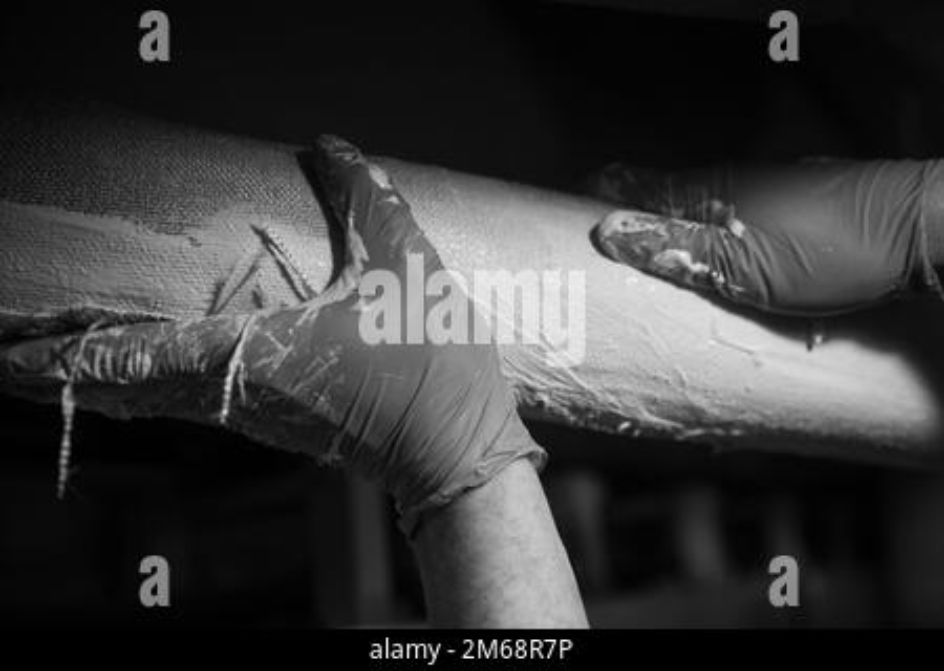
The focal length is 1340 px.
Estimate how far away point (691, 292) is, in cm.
64.4
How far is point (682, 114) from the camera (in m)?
0.837
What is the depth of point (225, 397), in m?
0.532
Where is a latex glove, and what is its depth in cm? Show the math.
Position in the image: (775, 231)
Endpoints: (598, 227), (926, 244)
Size in pixels = sqrt((926 - 598)**2 + (244 - 227)**2) = 328 px
Physical size ~ 15.5 cm
Depth = focal length * physical size / size in pixels = 1340 * 15.5 / 328 = 63.3 cm
